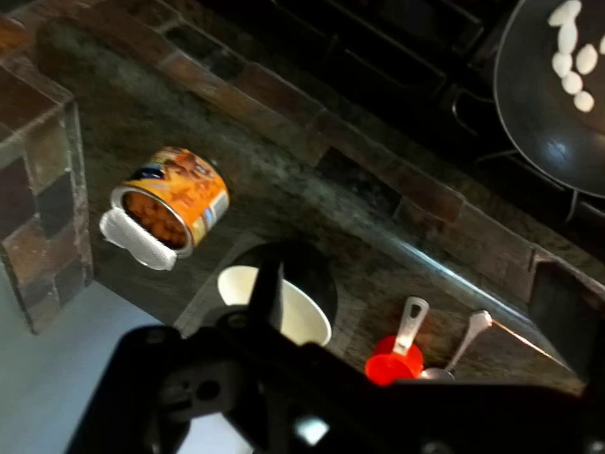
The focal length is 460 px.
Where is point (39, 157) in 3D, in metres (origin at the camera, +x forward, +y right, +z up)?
(0.448, -0.249, 0.066)

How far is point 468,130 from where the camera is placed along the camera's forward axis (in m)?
0.453

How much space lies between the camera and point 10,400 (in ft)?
2.445

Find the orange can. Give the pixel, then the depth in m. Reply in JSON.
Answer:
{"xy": [187, 190], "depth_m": 0.399}

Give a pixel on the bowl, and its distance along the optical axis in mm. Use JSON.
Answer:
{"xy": [307, 318], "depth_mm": 426}

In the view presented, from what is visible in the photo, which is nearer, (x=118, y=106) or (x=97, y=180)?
(x=118, y=106)

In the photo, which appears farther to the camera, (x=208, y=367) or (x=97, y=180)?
(x=97, y=180)

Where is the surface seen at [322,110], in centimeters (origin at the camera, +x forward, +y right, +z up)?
(53.8, 2.3, 13.5)

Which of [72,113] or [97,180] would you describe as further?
[97,180]

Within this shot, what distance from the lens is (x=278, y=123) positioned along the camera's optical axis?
0.507 m

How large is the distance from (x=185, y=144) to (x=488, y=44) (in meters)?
0.267

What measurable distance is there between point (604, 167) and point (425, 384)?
348mm

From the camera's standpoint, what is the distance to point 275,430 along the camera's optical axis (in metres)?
0.098

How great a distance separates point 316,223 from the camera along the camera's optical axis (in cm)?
41.5

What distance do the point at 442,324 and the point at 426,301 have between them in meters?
0.033

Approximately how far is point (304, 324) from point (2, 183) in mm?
300

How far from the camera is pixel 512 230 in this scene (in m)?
0.534

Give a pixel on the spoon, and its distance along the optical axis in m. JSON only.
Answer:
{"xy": [467, 338], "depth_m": 0.426}

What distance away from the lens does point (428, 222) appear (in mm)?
499

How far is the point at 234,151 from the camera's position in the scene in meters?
0.401
